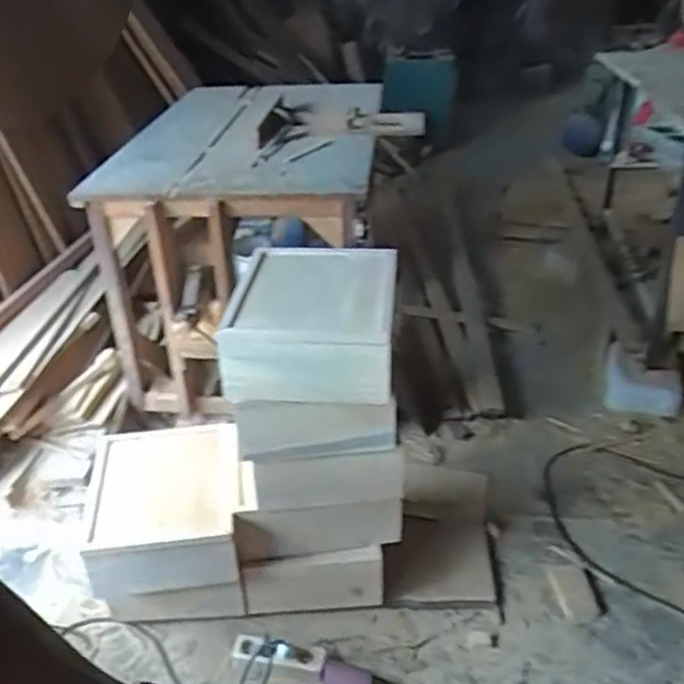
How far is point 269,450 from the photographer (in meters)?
1.335

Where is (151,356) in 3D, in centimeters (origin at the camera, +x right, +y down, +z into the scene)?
(-55.0, 4.3, 204.6)

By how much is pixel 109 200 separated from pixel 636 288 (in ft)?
5.087

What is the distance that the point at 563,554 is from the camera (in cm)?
167.8

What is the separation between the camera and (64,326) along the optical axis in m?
1.892

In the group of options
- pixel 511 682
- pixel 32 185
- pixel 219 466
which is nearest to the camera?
pixel 511 682

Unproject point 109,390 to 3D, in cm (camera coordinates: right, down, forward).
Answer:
(-65.6, 13.7, 200.0)

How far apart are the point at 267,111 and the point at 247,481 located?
1.192 meters

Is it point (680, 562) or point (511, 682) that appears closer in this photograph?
point (511, 682)

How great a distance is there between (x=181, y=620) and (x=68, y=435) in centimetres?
61.4

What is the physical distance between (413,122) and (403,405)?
2.646 feet

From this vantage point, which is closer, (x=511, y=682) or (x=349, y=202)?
(x=511, y=682)

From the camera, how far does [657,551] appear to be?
5.445ft

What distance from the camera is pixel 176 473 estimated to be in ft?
5.227

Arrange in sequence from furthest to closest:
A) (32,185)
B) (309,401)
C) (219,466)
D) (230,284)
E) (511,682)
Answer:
(32,185), (230,284), (219,466), (511,682), (309,401)

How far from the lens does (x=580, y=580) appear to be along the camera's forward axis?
1627 mm

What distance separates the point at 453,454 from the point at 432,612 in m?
0.511

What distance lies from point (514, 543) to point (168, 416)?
38.07 inches

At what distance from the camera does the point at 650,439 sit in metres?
1.927

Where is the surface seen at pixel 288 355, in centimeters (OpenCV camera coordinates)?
(-9.3, 2.4, 123.1)

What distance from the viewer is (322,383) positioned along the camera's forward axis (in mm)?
1260

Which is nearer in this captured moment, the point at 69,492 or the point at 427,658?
the point at 427,658

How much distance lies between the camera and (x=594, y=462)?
1.887m
